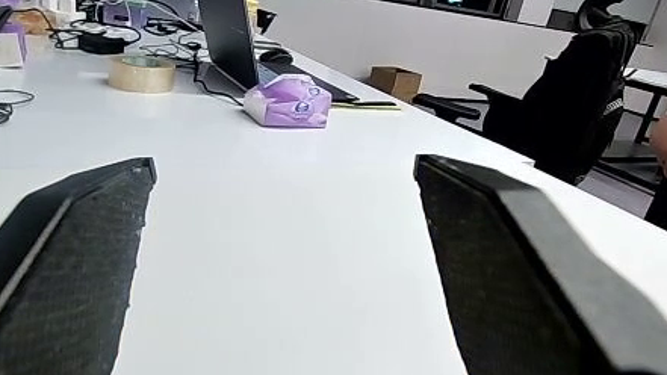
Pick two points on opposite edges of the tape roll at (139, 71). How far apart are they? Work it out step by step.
Actual size ≈ 11.0 cm
Edge pixels: (109, 70), (175, 77)
Size in pixels = √((175 − 109)² + (77 − 70)²) = 66 px
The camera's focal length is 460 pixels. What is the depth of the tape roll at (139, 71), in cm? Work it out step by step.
Distance from the camera = focal length × actual size / size in pixels = 460 × 11.0 / 66 = 76.7 cm
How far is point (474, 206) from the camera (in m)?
0.074
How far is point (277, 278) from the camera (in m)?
0.354
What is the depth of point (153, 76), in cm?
78.2
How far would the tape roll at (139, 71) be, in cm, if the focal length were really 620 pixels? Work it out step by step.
Distance from the camera = focal length × actual size / size in pixels = 620 × 11.0 / 66 = 103.3 cm
